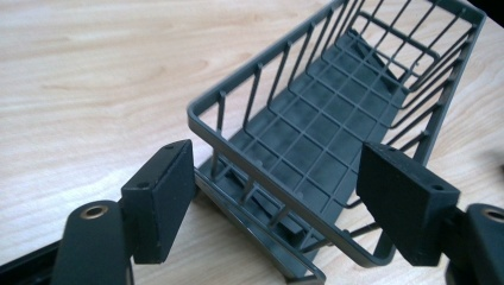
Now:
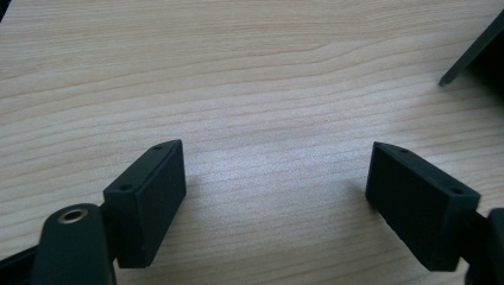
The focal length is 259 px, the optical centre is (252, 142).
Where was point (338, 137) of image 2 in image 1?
hidden
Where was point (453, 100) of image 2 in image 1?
[201, 208]
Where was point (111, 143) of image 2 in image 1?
out of view
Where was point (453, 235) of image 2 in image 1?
on the gripper
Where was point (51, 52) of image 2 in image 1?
out of view
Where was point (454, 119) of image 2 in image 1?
[199, 224]
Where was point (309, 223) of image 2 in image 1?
out of view
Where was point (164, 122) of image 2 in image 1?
out of view
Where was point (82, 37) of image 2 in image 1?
out of view
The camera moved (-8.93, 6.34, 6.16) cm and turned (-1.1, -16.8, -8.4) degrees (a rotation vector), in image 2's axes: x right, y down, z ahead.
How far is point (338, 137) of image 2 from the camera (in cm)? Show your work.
Same point in image 1: hidden, so can't triangulate
Estimated depth: about 11.9 cm
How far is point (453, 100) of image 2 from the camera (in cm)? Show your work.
Same point in image 1: (201, 208)
Lens distortion: small
Without the rotation = (201, 208) rotated by (1.1, 16.8, 8.4) degrees = (269, 199)
Parallax in x = 269 - 453 = -184 px
Pixels from centre = 269 - 252 = 17 px
Depth = (focal length * move right - pixels from centre * move ahead) / parallax = (259 * (-8.93) - 17 * 6.16) / (-184) = (-2312.87 - 104.72) / (-184) = -2417.59 / (-184) = 13.1 cm
